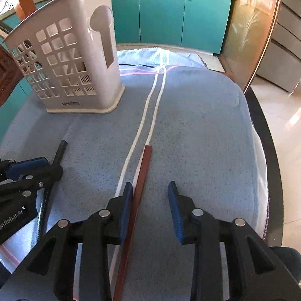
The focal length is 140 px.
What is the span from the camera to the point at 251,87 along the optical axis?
937 mm

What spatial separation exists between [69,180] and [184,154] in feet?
0.403

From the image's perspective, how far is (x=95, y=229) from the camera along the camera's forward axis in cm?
6.3

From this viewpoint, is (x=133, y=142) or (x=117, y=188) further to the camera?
(x=133, y=142)

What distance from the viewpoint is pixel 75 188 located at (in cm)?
12.6

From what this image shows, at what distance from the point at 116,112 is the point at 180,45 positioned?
148.1 centimetres

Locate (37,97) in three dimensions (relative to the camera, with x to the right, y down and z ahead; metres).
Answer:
(-0.216, -0.101, 0.194)

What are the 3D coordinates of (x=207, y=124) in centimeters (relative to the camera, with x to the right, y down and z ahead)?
(6.6, -3.1, 15.5)

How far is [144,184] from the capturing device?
12.9 cm

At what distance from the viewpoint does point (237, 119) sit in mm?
153

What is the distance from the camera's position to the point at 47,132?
0.163 m

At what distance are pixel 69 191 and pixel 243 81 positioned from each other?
3.552 ft

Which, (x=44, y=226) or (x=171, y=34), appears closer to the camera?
(x=44, y=226)

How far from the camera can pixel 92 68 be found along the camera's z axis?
120 mm

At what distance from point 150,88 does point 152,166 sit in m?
0.118

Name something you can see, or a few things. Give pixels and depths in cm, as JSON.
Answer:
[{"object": "reddish-brown chopstick", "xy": [141, 182], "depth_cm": 12.8}, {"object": "blue towel", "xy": [199, 139], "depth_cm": 14.8}]

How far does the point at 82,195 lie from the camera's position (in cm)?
12.3

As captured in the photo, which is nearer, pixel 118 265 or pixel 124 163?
pixel 118 265
